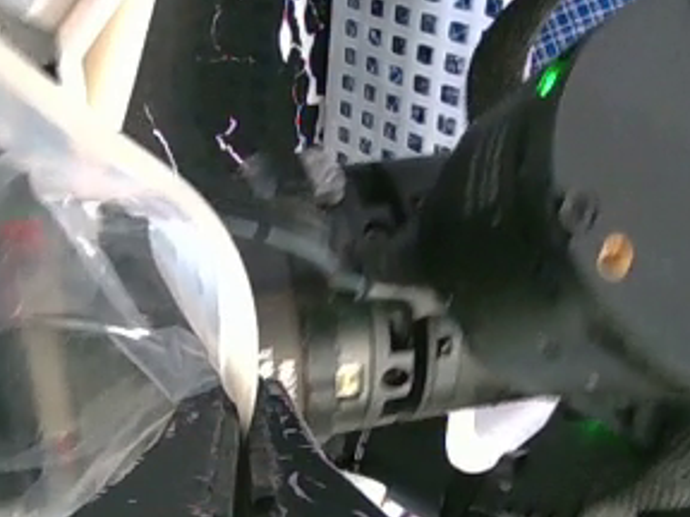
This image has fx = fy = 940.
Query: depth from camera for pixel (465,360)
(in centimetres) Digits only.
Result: 18.1
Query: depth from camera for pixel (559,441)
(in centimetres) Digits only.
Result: 21.2
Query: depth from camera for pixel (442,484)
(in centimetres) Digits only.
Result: 45.2
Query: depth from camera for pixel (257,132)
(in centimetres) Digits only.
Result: 36.1
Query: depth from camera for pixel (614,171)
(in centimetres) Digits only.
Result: 11.9
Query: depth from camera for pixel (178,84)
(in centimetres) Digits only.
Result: 32.0
